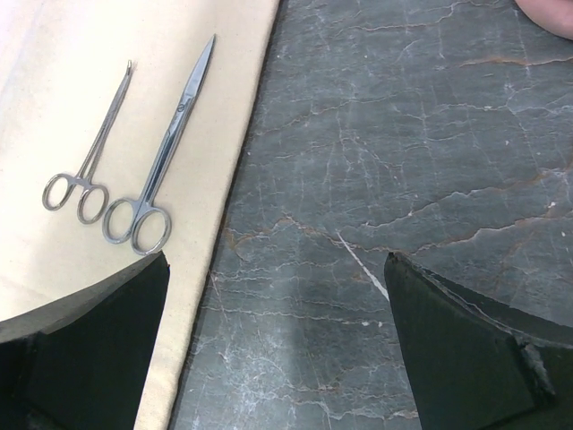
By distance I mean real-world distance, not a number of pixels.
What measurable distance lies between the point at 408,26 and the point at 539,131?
97mm

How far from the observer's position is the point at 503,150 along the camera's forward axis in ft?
0.641

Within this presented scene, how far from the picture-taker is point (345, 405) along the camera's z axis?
0.605ft

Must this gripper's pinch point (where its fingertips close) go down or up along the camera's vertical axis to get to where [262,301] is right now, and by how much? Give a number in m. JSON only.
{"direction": "down", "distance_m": 0.030}

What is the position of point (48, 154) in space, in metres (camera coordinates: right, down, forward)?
(-0.185, -0.047, 0.295)

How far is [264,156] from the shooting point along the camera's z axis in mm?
238

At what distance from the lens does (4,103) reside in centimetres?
33.1

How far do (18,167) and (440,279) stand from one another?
1.068ft

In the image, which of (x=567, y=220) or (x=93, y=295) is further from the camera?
(x=567, y=220)

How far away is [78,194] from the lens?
27.4cm

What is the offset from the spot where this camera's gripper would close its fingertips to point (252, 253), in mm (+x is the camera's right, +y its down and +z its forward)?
(-15, 5, 73)

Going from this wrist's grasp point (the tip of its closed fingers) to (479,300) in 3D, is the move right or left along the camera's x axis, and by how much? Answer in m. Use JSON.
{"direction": "right", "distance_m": 0.052}

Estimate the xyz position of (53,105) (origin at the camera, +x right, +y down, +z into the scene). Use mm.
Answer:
(-190, -89, 310)

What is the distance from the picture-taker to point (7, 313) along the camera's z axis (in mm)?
263

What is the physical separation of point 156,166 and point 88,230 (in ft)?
0.214

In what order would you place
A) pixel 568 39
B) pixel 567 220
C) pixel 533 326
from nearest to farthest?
pixel 533 326, pixel 567 220, pixel 568 39

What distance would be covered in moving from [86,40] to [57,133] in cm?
8.5

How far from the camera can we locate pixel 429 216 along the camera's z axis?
19.8cm

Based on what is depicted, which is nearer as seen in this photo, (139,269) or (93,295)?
(93,295)

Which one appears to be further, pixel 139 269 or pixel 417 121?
pixel 417 121

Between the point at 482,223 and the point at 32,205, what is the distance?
30.2 centimetres

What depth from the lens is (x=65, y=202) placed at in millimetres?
275

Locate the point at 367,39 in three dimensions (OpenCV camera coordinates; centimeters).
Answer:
(5.0, -10.8, 23.9)

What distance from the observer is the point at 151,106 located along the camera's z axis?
0.275 metres

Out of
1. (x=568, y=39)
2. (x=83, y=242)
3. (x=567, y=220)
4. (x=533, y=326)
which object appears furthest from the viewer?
(x=83, y=242)

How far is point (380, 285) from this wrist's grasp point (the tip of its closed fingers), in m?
0.072

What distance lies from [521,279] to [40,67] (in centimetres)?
38.8
